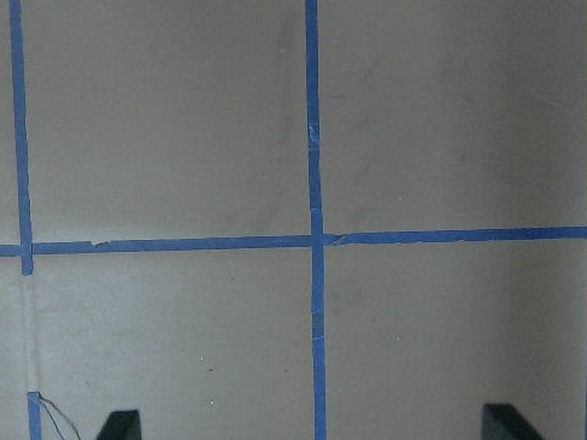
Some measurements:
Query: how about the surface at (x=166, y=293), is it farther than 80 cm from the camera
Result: no
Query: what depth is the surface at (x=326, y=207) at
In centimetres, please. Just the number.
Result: 47.5
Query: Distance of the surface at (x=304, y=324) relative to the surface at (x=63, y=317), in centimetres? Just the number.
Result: 20.6
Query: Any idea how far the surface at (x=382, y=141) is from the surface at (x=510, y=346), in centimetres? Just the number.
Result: 20.9
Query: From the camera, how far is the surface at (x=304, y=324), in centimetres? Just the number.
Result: 48.2
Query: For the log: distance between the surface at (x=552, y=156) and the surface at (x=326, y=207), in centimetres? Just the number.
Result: 19.6
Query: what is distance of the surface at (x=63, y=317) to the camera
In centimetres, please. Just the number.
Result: 46.9
